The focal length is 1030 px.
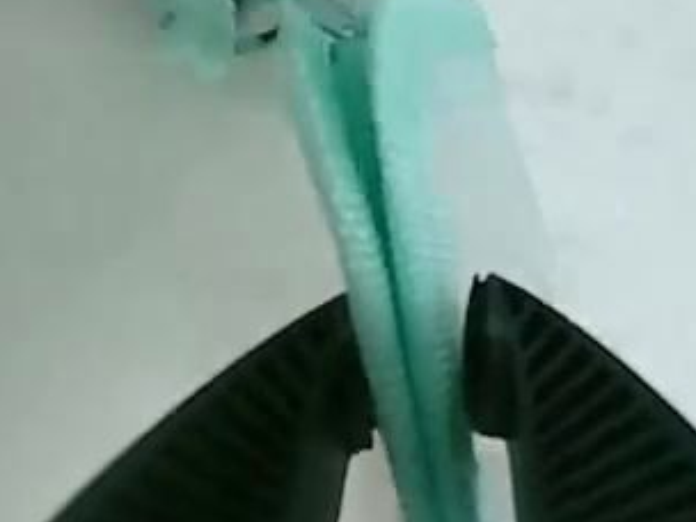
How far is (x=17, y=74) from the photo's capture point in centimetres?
17.5

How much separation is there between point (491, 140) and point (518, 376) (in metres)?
0.128

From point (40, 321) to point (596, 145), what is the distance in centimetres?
15.2

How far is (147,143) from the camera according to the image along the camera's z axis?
0.615ft

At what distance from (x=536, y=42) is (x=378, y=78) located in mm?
125

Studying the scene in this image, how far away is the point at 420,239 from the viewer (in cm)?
13.6

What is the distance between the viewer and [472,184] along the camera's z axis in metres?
0.230

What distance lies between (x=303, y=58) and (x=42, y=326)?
0.064 metres

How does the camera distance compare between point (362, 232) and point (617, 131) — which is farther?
point (617, 131)

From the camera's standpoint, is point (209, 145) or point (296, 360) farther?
point (209, 145)

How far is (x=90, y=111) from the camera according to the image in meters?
0.182

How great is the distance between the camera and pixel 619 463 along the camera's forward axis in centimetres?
10.0

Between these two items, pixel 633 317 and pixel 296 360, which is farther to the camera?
pixel 633 317

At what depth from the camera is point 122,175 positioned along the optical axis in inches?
7.25

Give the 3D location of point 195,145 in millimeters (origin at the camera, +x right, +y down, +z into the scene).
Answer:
(-27, -21, 193)

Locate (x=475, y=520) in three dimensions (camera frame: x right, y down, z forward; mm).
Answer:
(16, 33, 131)

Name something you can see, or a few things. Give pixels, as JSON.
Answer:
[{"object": "mint zipper band", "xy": [404, 152]}]

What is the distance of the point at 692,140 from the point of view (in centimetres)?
29.7
